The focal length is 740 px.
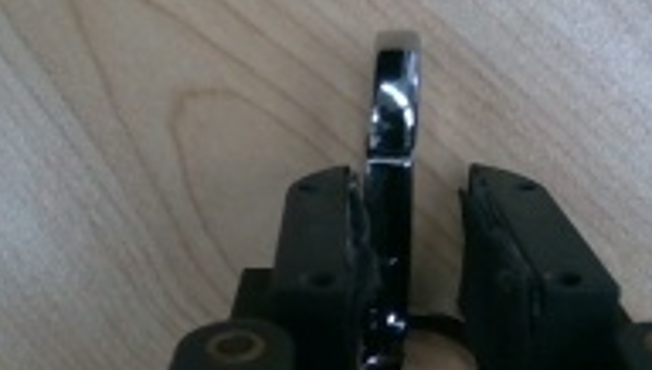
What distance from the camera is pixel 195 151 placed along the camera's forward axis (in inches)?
4.51

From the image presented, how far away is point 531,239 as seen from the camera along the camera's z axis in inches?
3.03

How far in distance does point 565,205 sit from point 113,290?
71 millimetres

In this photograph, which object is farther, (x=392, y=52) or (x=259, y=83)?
(x=259, y=83)

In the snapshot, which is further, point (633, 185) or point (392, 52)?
point (633, 185)

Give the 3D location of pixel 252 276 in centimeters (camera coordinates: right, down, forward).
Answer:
(-0.8, 1.1, 8.6)

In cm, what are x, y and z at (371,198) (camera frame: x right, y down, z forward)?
(0.6, 0.2, 8.9)

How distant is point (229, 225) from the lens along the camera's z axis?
0.376ft

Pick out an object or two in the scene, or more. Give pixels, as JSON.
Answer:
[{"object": "dark wire key ring", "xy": [392, 171]}]

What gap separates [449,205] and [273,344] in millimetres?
51

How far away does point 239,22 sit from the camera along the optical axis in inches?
4.46

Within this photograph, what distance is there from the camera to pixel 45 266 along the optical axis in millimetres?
118

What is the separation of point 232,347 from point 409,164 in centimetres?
3.1

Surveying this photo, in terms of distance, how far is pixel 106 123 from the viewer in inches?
4.56

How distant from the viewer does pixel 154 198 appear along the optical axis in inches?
4.55

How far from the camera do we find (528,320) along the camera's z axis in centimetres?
7.1
